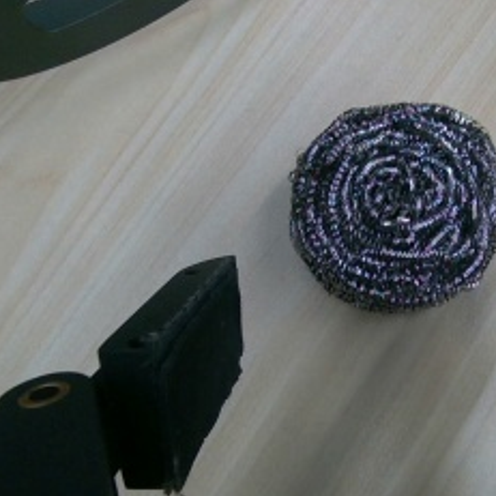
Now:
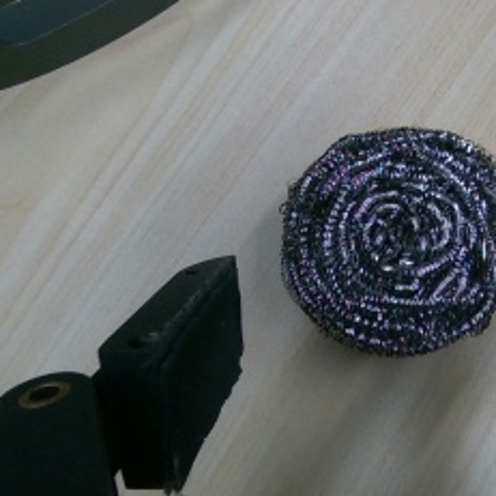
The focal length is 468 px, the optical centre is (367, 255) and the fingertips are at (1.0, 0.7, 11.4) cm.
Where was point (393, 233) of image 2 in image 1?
[391, 193]
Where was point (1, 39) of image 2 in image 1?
[37, 24]
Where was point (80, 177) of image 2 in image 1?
[105, 152]
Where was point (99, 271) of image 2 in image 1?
[121, 239]
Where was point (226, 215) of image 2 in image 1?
[238, 189]
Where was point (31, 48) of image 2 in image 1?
[66, 33]
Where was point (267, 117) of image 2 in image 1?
[278, 99]
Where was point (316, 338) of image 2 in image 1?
[321, 301]
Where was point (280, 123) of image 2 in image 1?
[290, 105]
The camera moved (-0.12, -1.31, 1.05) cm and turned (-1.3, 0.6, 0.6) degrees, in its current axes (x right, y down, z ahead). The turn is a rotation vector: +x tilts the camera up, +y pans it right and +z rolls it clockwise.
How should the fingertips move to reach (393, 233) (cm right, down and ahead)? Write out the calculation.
In image 1: (391, 193)
Lens distortion: small
Without the rotation = (391, 193) rotated by (1.3, -0.6, -0.6) degrees = (385, 182)
Shift in y = 182 - 233 = -51 px
Pixels from centre = 182 - 255 = -73 px
Depth = (focal length * move down - pixels from centre * move ahead) / shift = (468 * (-1.31) - (-73) * 1.05) / (-51) = (-613.08 - (-76.65)) / (-51) = -536.43 / (-51) = 10.5 cm
Right of the camera = (x - centre x) * depth / focal length = (393 - 367) * 10.5 / 468 = 0.6 cm
Down from the camera = (y - centre y) * depth / focal length = (233 - 255) * 10.5 / 468 = -0.5 cm
From the fingertips = (right, down, depth) - fingertips = (0.6, -0.5, 10.5) - (1.0, 0.7, 11.4) = (-0.4, -1.2, -0.9) cm
Would the fingertips close on that exact spot? maybe
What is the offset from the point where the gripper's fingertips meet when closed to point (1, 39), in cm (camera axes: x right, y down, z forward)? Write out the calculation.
In image 1: (37, 24)
Lens distortion: small
Without the rotation = (37, 24) rotated by (1.3, -0.6, -0.6) degrees = (23, 12)
Shift in y = 12 - 39 = -27 px
Pixels from centre = 12 - 255 = -243 px
Depth = (focal length * move down - pixels from centre * move ahead) / shift = (468 * (-1.31) - (-243) * 1.05) / (-27) = (-613.08 - (-255.15)) / (-27) = -357.93 / (-27) = 13.3 cm
Right of the camera = (x - centre x) * depth / focal length = (1 - 367) * 13.3 / 468 = -10.4 cm
Down from the camera = (y - centre y) * depth / focal length = (39 - 255) * 13.3 / 468 = -6.1 cm
From the fingertips = (right, down, depth) - fingertips = (-10.4, -6.1, 13.3) - (1.0, 0.7, 11.4) = (-11.4, -6.8, 1.9) cm
Would the fingertips close on that exact spot? no
